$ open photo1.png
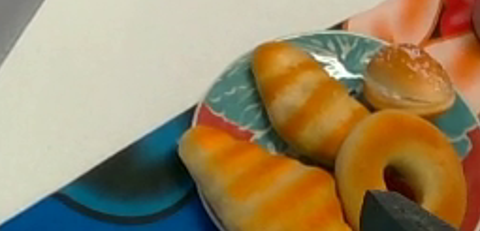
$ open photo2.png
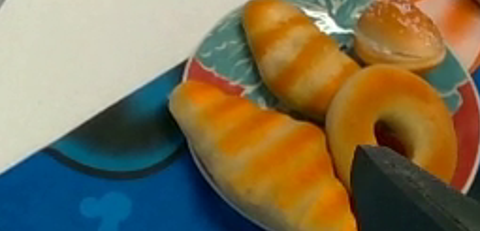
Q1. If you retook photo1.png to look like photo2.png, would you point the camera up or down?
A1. down

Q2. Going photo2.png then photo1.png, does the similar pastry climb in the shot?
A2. no

